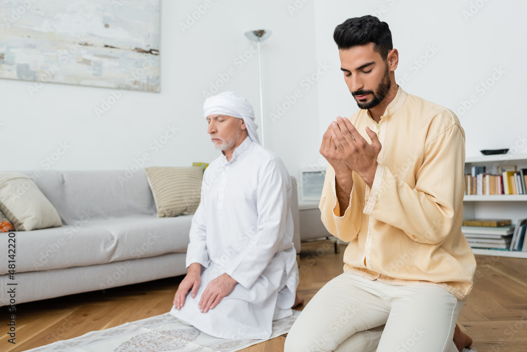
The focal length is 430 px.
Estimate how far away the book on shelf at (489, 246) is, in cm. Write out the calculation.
Opposite edges: (469, 245), (509, 246)
Actual size ~ 35.7 cm
Size in the image = sqrt((509 - 469)**2 + (246 - 245)**2) = 40 px
Depth = focal length * actual size / size in the image = 430 * 35.7 / 40 = 383.8 cm
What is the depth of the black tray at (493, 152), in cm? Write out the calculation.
Opposite edges: (480, 152), (508, 150)
Actual size ~ 25.7 cm
Size in the image = sqrt((508 - 480)**2 + (152 - 150)**2) = 28 px
Depth = focal length * actual size / size in the image = 430 * 25.7 / 28 = 394.7 cm
